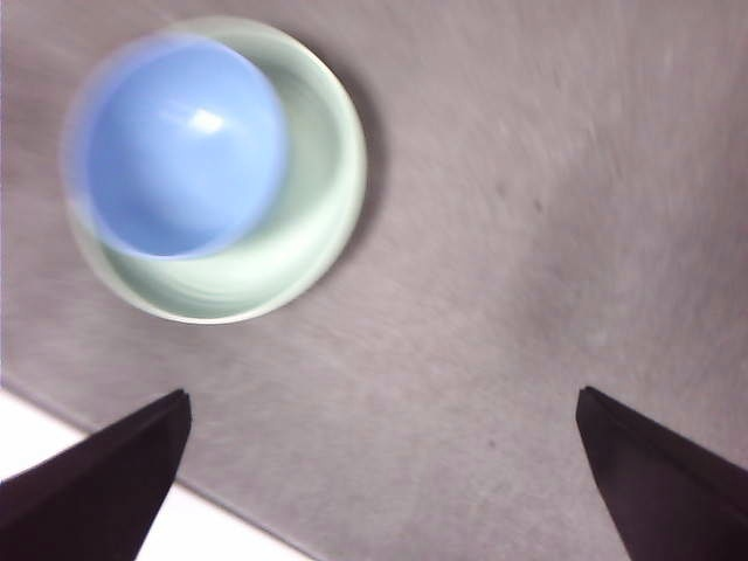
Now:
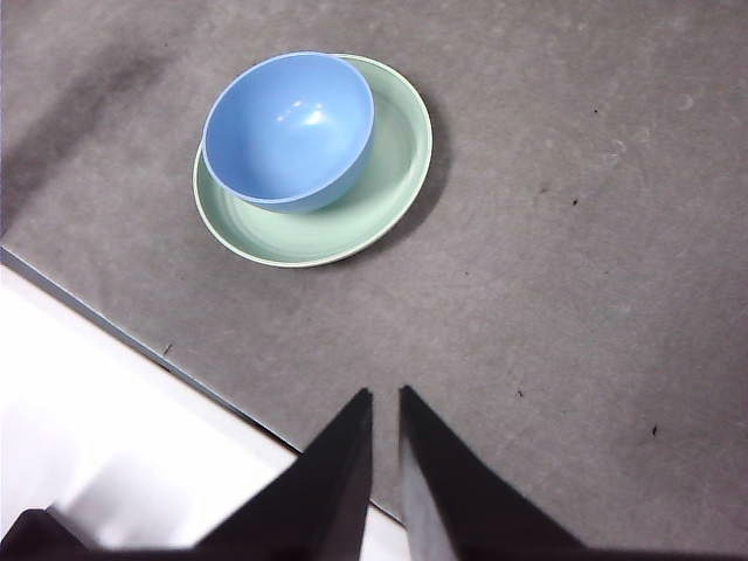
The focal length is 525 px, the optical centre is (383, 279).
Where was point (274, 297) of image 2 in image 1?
[200, 349]
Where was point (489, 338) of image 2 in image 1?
[451, 381]
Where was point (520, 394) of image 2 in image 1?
[492, 444]
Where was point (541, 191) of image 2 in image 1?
[497, 192]
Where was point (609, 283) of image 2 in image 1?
[582, 305]
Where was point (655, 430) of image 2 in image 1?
hidden
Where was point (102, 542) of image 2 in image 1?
out of view
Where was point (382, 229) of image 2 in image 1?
[315, 262]
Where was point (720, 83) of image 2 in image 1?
[704, 33]
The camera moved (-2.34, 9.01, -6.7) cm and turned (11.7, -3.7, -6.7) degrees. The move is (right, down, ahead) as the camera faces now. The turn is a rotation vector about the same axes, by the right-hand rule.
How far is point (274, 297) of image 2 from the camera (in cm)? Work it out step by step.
Match in image 1: (200, 349)
Lens distortion: small
Without the rotation = (200, 349) rotated by (-11.7, 3.7, 6.7) degrees = (217, 439)
Disparity in y = 439 − 297 = 142 px
Pixels from centre = 439 − 279 = 160 px
Depth = (focal length × move down − pixels from centre × move ahead) ÷ disparity = (525 × 9.01 − 160 × (-6.7)) ÷ 142 = (4730.25 − (-1072)) ÷ 142 = 5802.25 ÷ 142 = 40.9 cm
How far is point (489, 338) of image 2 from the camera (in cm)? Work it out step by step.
Match in image 1: (451, 381)
Lens distortion: small
Without the rotation = (451, 381) rotated by (-11.7, 3.7, 6.7) degrees = (472, 510)
Disparity in y = 510 − 338 = 172 px
Pixels from centre = 510 − 279 = 231 px
Depth = (focal length × move down − pixels from centre × move ahead) ÷ disparity = (525 × 9.01 − 231 × (-6.7)) ÷ 172 = (4730.25 − (-1547.7)) ÷ 172 = 6277.95 ÷ 172 = 36.5 cm
